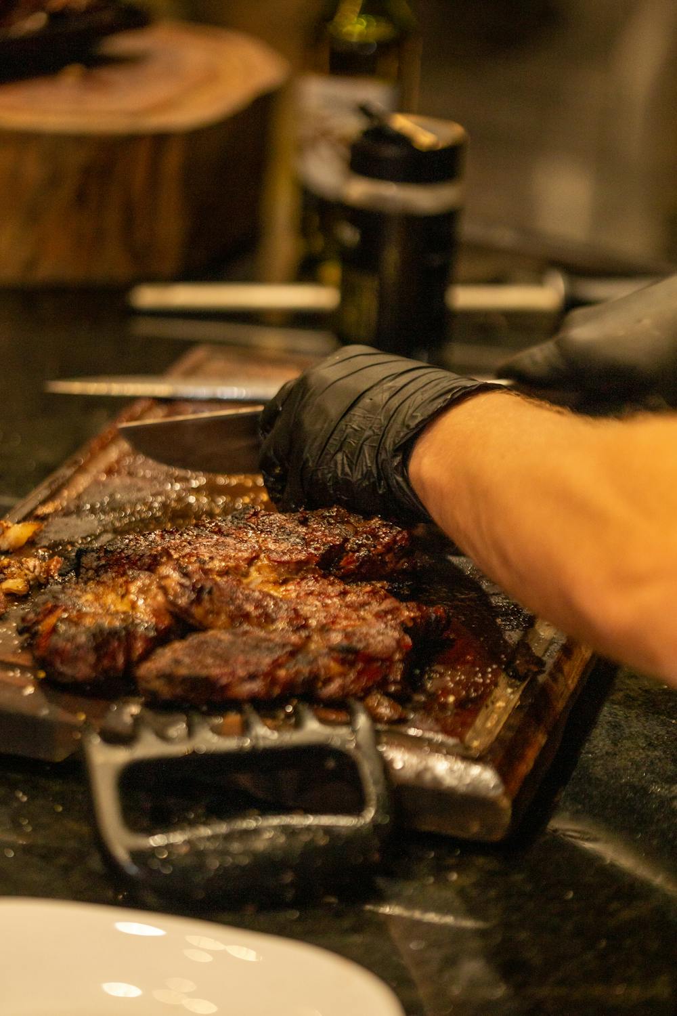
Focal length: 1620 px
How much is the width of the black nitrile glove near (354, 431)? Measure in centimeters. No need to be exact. 10cm
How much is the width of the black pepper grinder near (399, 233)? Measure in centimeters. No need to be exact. 7cm
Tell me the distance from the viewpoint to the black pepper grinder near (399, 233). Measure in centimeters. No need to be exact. 95cm
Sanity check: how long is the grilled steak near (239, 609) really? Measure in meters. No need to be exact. 0.17m
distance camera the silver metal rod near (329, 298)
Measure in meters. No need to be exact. 1.12m
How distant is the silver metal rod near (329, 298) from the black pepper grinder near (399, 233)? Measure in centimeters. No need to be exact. 18cm
